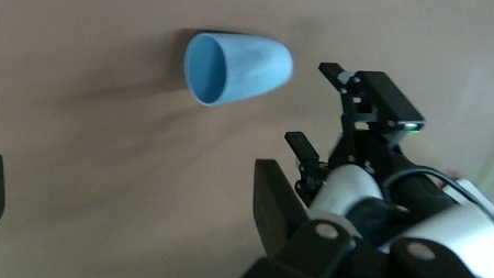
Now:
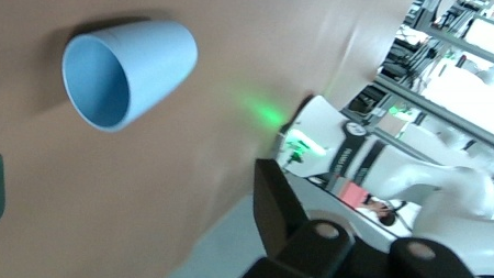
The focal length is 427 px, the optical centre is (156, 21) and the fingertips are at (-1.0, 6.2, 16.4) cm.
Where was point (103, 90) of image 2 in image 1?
[211, 76]
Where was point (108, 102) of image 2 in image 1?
[212, 85]
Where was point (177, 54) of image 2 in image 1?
[273, 63]
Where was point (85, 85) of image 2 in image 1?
[200, 68]
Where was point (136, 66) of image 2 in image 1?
[236, 61]
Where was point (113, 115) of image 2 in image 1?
[213, 96]
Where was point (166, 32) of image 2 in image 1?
[267, 45]
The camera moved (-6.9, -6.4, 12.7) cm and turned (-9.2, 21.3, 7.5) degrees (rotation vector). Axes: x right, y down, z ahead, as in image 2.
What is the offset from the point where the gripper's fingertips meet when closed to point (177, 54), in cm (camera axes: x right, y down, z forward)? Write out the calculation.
Same point in image 1: (273, 63)
Lens distortion: small
Without the rotation = (273, 63) rotated by (9.2, -21.3, -7.5) degrees = (111, -11)
Shift in x = 111 - 177 = -66 px
Pixels from centre = 111 - 156 = -45 px
Depth = (focal length * move right - pixels from centre * move ahead) / shift = (427 * (-6.9) - (-45) * 12.7) / (-66) = (-2946.3 - (-571.5)) / (-66) = -2374.8 / (-66) = 36.0 cm
Right of the camera = (x - centre x) * depth / focal length = (177 - 156) * 36.0 / 427 = 1.8 cm
Down from the camera = (y - centre y) * depth / focal length = (54 - 21) * 36.0 / 427 = 2.8 cm
From the fingertips = (right, down, depth) - fingertips = (1.8, 2.8, 36.0) - (-1.0, 6.2, 16.4) = (2.8, -3.4, 19.6) cm
Would the fingertips close on that exact spot? no
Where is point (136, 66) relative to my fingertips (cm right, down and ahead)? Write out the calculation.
Same point in image 1: (236, 61)
Lens distortion: small
Without the rotation = (236, 61) rotated by (9.2, -21.3, -7.5) degrees = (76, -9)
Shift in y = -9 - 66 = -75 px
Pixels from centre = -9 - 21 = -30 px
Depth = (focal length * move down - pixels from centre * move ahead) / shift = (427 * (-6.4) - (-30) * 12.7) / (-75) = (-2732.8 - (-381)) / (-75) = -2351.8 / (-75) = 31.4 cm
Right of the camera = (x - centre x) * depth / focal length = (136 - 156) * 31.4 / 427 = -1.5 cm
Down from the camera = (y - centre y) * depth / focal length = (66 - 21) * 31.4 / 427 = 3.3 cm
From the fingertips = (right, down, depth) - fingertips = (-1.5, 3.3, 31.4) - (-1.0, 6.2, 16.4) = (-0.5, -2.9, 15.0) cm
Would the fingertips close on that exact spot? no
